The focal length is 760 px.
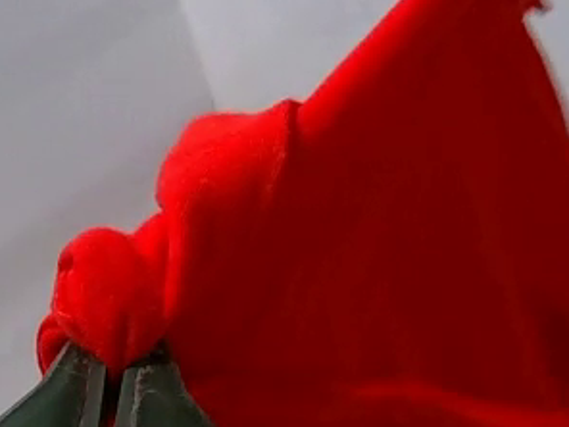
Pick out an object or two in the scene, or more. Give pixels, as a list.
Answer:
- cloth [416, 235]

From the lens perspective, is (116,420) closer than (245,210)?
Yes

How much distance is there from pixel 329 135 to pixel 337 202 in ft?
0.053

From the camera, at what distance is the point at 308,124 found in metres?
0.179

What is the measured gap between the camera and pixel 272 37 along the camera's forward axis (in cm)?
98.2

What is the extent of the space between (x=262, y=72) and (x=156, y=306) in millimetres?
907

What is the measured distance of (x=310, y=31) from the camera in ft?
3.115

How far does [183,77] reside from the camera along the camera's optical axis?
103.3cm

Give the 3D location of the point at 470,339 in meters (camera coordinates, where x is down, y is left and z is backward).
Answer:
(0.035, -0.051, -0.221)

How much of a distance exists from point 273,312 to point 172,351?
36mm

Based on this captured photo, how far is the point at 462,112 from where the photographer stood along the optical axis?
236 millimetres

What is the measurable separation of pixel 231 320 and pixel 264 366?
16 millimetres

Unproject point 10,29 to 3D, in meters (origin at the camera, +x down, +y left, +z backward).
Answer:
(-0.206, 0.304, -0.816)

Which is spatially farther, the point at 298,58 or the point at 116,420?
the point at 298,58

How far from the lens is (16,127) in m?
0.819

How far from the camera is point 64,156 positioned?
87.3 centimetres

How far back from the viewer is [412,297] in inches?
8.14

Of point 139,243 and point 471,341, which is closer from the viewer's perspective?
point 139,243
